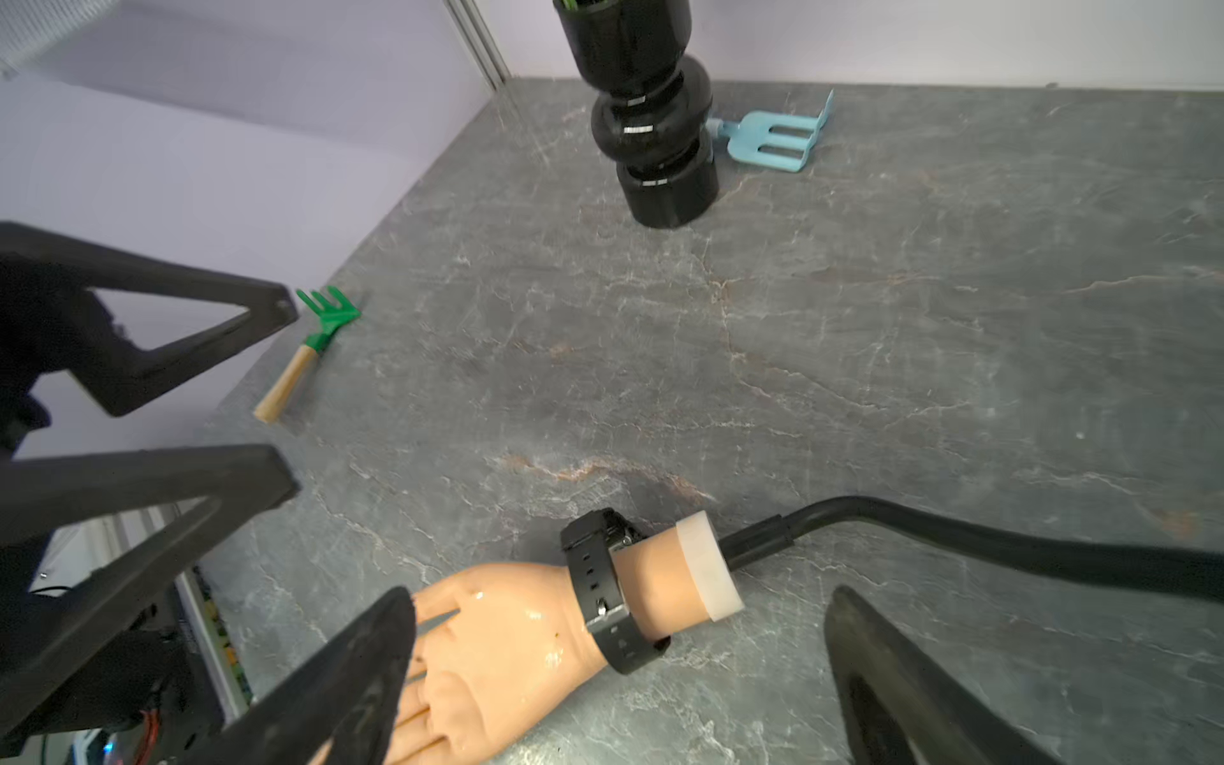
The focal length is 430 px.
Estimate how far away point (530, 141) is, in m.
0.587
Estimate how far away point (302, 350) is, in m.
0.507
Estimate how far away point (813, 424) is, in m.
0.286
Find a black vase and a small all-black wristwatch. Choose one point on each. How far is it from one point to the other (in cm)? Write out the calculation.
Black vase: pixel (626, 38), depth ≈ 29.6 cm
Small all-black wristwatch: pixel (631, 646), depth ≈ 19.6 cm
Gap across the image ≈ 33.2 cm
Depth gap = 29.6 − 19.6 = 10.0 cm
Distance = √(gap across the image² + depth gap²) = √(33.2² + 10.0²) = 34.7 cm
